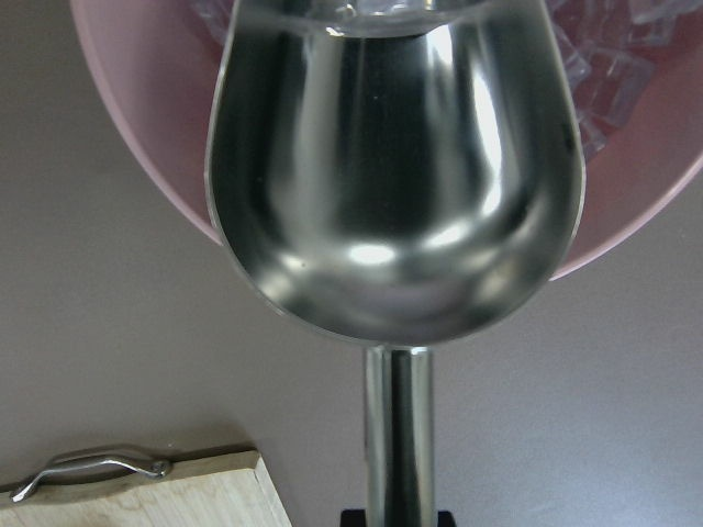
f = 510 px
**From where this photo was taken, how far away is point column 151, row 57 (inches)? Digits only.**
6.9

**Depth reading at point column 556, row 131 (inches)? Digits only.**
5.6

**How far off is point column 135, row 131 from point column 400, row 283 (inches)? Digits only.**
3.9

